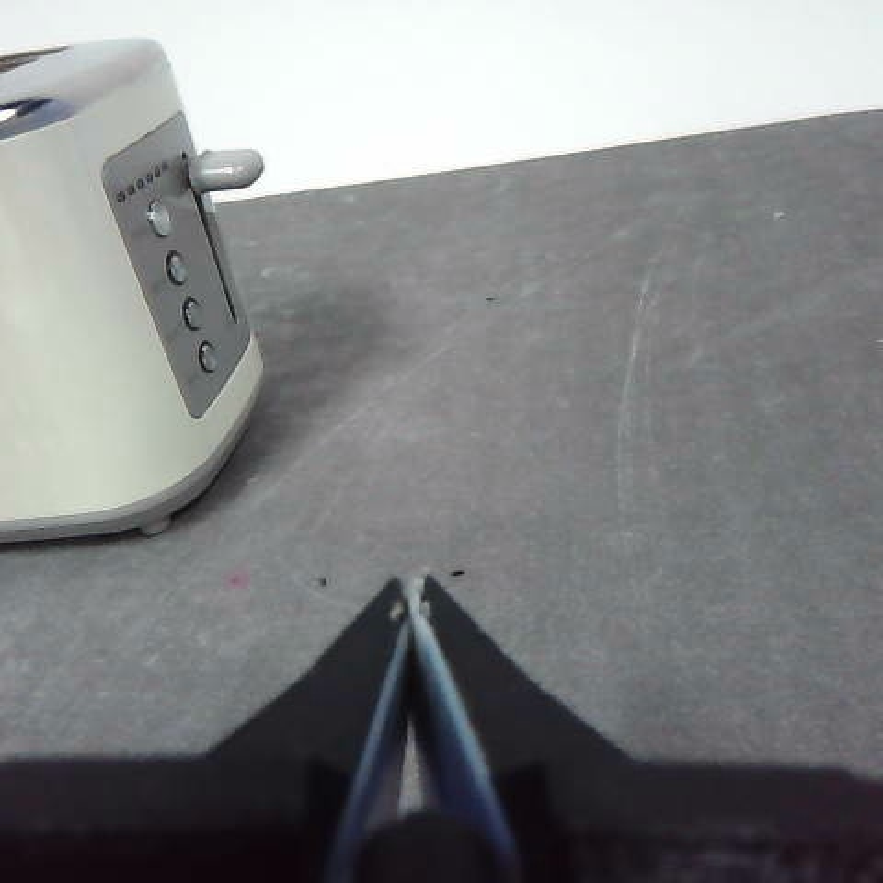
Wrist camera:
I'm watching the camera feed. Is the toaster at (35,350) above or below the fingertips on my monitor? Above.
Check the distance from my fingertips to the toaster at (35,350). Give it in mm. 238 mm.
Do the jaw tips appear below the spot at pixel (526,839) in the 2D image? No.
